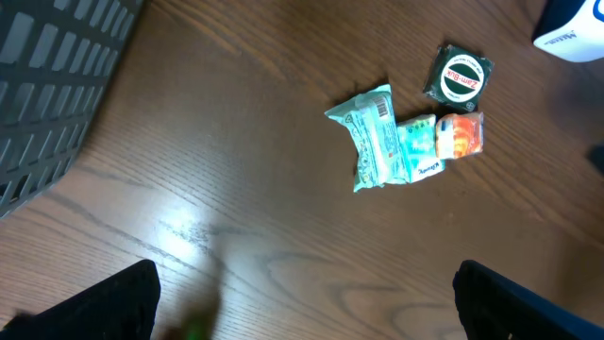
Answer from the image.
Say the depth of the grey slotted basket. Answer in centimetres.
=> 20.0 cm
Check whether the width of the snack bag at column 460, row 142 is under 10 cm.
=> yes
From the snack bag at column 460, row 142, how far is the teal packet at column 363, row 113 in centimetres?
=> 12.1 cm
